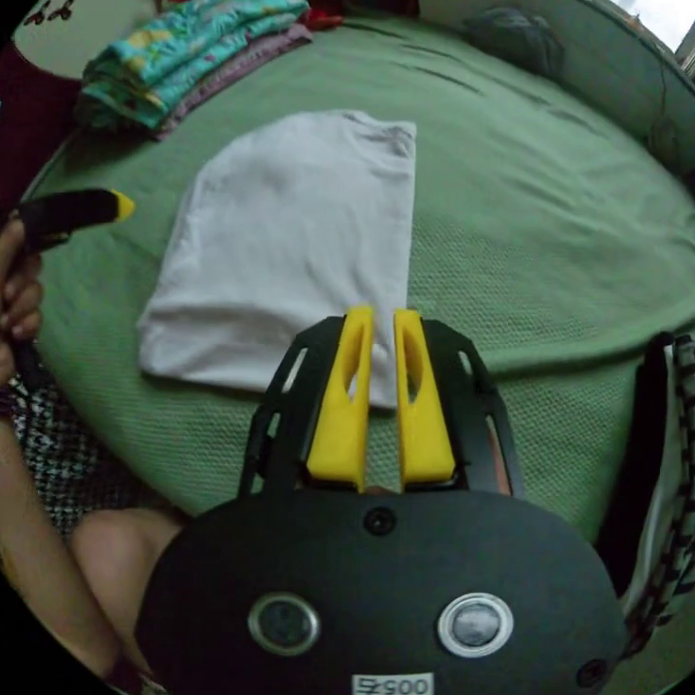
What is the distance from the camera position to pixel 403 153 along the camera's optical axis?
10.16 inches

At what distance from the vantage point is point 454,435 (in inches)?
2.62

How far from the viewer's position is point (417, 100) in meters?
0.322

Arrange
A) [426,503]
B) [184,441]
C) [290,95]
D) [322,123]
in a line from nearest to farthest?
[426,503] → [184,441] → [322,123] → [290,95]

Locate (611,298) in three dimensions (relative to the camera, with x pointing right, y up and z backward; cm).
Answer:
(35.3, 5.8, -23.9)

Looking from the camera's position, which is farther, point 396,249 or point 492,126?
point 492,126

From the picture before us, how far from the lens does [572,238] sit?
255 mm

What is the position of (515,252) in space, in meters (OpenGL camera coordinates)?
(0.190, 0.107, -0.250)

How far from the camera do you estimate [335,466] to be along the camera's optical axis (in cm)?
6.5

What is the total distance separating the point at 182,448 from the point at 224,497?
6.0 centimetres

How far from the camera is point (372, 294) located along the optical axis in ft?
0.778

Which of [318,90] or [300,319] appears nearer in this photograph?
[300,319]

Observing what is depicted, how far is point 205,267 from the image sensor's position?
0.240m

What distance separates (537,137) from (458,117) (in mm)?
177

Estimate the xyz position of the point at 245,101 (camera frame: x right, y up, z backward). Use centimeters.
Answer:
(-20.4, 42.1, -33.0)

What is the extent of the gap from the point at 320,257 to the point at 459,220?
16.1 cm

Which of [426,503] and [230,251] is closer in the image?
[426,503]

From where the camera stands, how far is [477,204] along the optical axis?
262mm

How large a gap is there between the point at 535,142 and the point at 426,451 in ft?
1.836

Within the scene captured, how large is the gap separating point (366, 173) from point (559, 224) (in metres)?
0.271

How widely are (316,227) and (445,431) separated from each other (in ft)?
0.771

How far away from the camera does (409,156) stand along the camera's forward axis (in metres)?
0.258

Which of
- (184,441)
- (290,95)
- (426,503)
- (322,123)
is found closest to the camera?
(426,503)
